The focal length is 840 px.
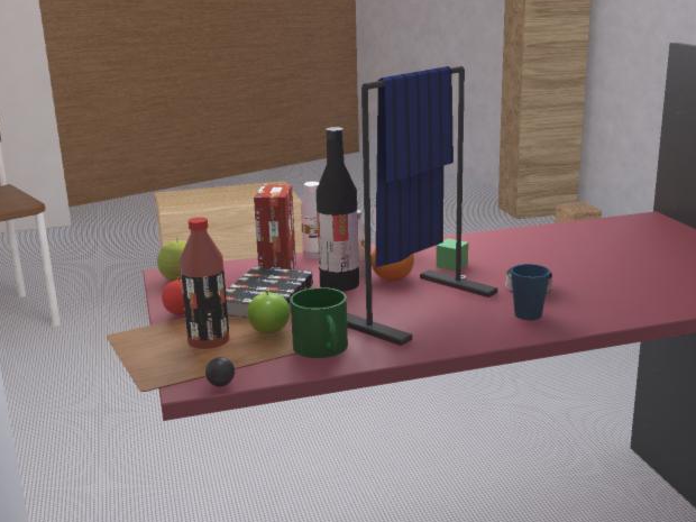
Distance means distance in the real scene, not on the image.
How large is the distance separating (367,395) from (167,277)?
3.600 feet

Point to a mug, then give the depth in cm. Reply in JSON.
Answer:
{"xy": [319, 324], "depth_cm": 129.9}

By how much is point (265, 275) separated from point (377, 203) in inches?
12.63

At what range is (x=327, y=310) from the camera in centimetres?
129.3

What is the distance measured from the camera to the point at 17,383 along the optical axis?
8.971 feet

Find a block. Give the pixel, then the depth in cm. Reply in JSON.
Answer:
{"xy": [448, 255], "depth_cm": 166.4}

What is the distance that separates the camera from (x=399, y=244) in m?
1.44

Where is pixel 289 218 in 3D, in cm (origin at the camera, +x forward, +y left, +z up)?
(164.2, 11.5, 8.3)

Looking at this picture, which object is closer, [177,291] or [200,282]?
[200,282]

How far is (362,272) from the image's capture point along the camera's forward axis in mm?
1654

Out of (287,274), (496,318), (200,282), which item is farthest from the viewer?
(287,274)

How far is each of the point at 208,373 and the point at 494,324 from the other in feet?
1.61

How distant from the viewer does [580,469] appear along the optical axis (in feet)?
7.11

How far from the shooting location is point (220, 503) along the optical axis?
2096 mm

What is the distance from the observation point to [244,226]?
2956 mm

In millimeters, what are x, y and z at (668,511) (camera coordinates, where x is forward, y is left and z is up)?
(1992, -772, -604)

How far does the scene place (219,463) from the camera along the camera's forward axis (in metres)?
2.26

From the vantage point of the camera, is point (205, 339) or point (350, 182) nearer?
point (205, 339)

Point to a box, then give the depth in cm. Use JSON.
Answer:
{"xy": [275, 227], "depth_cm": 161.4}

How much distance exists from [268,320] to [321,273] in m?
0.24

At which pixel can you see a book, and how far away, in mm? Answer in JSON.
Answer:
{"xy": [262, 281], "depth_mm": 1568}
